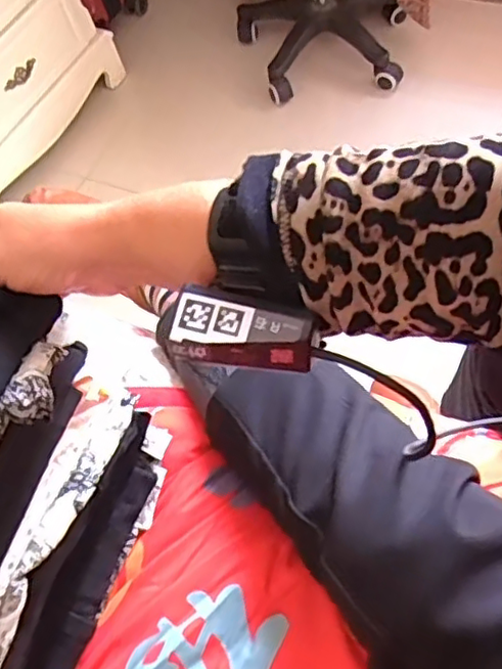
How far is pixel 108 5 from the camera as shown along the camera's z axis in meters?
1.492

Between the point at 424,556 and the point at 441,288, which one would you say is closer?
the point at 441,288

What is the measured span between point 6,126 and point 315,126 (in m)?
0.661

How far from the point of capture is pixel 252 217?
291 mm

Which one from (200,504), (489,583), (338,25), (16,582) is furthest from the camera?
(338,25)

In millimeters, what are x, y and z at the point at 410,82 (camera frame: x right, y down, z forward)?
(338, -534, 1309)

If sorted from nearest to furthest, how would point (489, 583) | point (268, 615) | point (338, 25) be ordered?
point (489, 583)
point (268, 615)
point (338, 25)

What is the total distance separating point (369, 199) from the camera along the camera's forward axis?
27.3cm

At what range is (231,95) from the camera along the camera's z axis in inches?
58.00

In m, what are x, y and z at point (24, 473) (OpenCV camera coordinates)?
(-0.131, 0.079, 0.383)

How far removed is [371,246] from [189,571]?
31.9 centimetres

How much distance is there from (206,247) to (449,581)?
223 millimetres

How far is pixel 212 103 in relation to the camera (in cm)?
150.0

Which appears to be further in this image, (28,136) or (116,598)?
(28,136)

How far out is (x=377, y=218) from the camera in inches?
10.71

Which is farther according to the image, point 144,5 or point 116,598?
point 144,5

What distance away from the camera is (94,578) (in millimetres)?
481

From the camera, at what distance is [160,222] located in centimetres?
32.0

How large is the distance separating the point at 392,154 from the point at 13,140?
3.929ft

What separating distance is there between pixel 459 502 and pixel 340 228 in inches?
7.93

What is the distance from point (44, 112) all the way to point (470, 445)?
3.886 feet

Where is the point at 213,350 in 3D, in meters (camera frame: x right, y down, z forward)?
(-0.018, 0.007, 0.305)

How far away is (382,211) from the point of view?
271 mm
